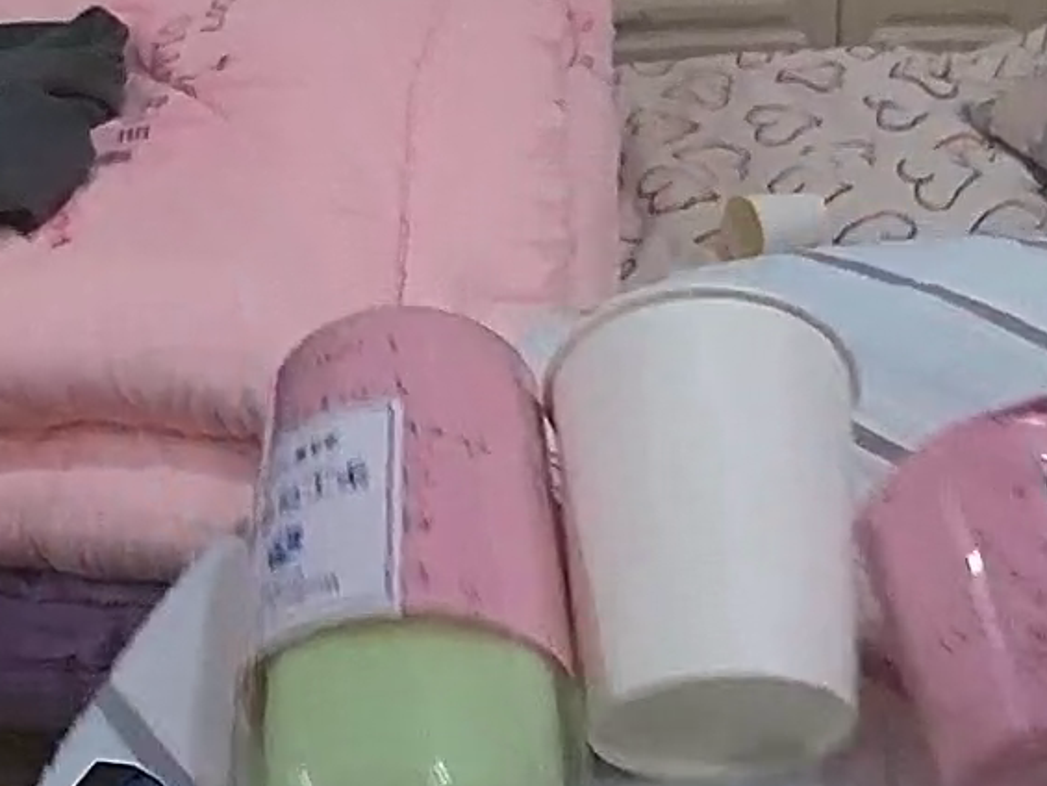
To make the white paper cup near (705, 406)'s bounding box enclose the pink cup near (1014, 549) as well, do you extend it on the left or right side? right
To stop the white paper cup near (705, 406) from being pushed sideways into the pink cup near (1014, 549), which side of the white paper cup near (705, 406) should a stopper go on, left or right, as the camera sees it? right
